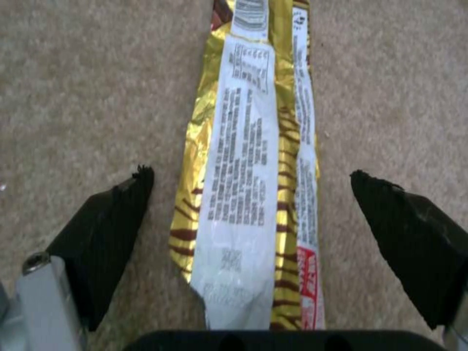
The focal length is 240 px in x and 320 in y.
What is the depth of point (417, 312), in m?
0.121
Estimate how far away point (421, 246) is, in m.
0.080
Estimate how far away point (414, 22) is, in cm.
24.0
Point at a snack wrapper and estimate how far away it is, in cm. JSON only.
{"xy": [244, 243], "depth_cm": 10.2}
